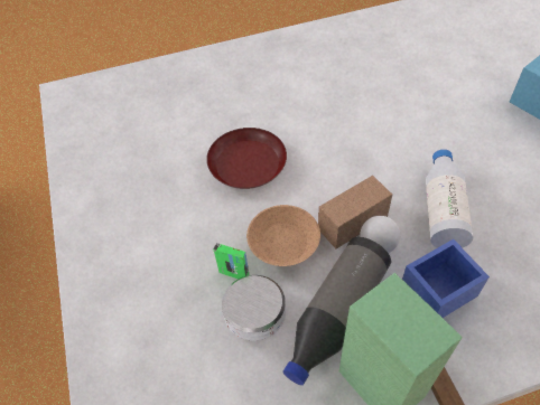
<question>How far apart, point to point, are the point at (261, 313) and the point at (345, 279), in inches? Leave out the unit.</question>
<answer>4.7</answer>
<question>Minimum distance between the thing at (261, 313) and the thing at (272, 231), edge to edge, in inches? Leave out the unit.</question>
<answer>0.8</answer>
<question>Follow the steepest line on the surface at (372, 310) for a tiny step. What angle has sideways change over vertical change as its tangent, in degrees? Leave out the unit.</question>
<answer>90</answer>
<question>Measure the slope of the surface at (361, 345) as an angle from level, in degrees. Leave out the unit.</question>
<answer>90</answer>
